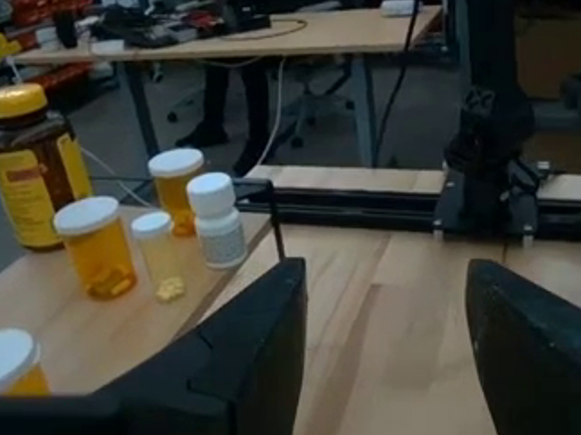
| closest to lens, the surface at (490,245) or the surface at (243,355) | the surface at (243,355) |
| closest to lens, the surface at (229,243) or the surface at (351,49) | the surface at (229,243) |
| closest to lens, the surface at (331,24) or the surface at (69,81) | the surface at (331,24) |
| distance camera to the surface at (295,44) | 7.6 feet |
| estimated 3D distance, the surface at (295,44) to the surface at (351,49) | 0.8 feet |
